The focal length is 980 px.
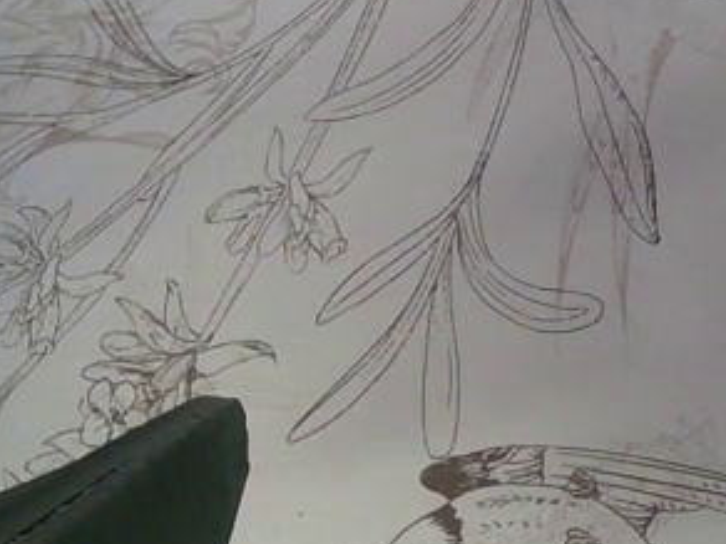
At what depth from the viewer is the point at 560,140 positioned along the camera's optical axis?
230 mm

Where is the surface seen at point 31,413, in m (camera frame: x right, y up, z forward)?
(-0.086, -0.038, 0.274)

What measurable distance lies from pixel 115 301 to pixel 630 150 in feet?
0.458

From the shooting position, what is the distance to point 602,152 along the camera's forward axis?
8.87 inches

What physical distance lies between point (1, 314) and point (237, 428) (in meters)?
0.154

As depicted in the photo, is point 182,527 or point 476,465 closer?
point 182,527

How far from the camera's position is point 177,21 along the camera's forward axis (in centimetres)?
28.2

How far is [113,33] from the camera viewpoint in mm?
290

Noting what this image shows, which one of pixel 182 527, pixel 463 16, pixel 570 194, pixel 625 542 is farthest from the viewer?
pixel 463 16

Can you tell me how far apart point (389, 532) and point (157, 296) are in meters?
0.088

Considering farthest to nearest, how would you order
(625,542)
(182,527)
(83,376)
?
(83,376) → (625,542) → (182,527)

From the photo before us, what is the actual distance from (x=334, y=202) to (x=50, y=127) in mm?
91

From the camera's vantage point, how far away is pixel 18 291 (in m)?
0.284

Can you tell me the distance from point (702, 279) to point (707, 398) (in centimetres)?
2.7

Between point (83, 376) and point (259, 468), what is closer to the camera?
point (259, 468)

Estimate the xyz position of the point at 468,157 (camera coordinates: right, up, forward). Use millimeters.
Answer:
(26, 28, 239)

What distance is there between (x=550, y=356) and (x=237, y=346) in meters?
0.081

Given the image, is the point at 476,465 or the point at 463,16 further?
the point at 463,16

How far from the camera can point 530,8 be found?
241 mm

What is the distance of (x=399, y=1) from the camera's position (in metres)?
0.256

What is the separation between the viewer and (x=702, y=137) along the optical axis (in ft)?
0.710

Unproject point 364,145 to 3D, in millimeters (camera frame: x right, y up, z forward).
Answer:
(1, 32, 251)

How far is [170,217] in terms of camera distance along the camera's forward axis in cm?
27.0
